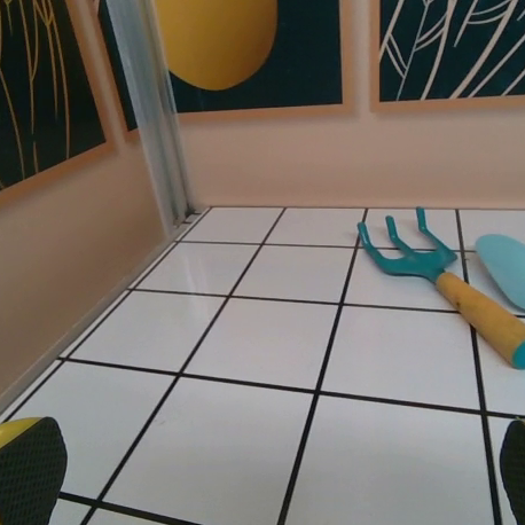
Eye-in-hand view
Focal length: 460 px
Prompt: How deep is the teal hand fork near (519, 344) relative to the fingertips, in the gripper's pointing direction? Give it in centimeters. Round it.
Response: 16 centimeters

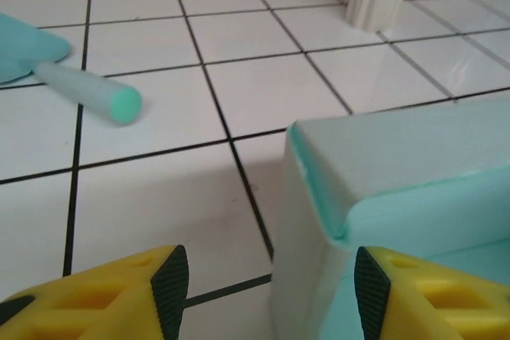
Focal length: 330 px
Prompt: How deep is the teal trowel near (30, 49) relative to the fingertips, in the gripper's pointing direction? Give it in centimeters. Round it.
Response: 21 centimeters

